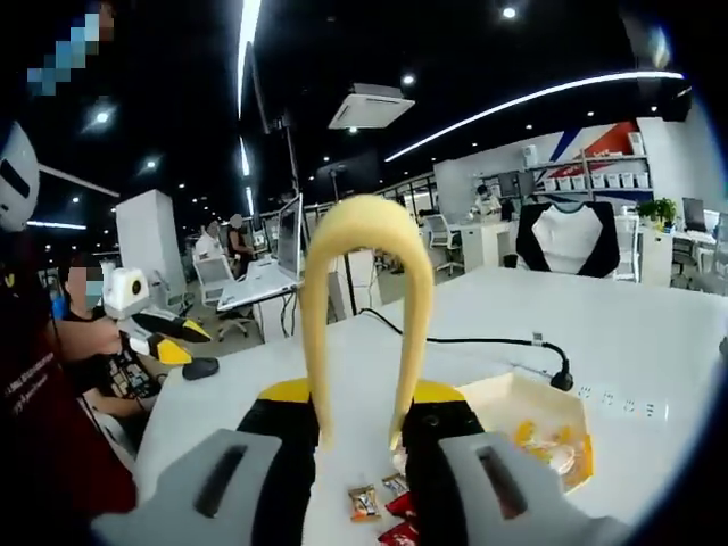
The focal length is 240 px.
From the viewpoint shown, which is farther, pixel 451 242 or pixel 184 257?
pixel 184 257

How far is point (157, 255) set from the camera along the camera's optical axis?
3159 millimetres

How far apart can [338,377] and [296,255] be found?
0.376m

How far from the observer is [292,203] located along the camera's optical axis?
69.7cm

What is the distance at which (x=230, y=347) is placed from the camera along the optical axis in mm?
2213

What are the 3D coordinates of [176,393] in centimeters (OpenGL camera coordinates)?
(-37.8, -25.0, -33.6)

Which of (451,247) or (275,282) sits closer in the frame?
(275,282)

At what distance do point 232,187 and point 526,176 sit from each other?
226.16 inches

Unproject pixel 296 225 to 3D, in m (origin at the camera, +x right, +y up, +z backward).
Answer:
(-0.182, 0.130, -0.654)

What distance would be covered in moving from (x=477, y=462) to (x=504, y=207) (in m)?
4.806

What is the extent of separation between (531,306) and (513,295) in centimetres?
9.8

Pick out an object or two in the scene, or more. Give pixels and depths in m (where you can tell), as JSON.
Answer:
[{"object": "container", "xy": [535, 420], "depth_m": 0.178}, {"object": "small tan packet", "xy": [364, 502]}]

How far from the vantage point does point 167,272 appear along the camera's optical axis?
11.436 ft

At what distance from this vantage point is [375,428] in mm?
255

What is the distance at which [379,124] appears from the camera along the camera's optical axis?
3058 millimetres

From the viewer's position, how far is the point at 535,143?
3.367m

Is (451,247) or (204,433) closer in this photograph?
(204,433)

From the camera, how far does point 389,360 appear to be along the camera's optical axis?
0.413 metres
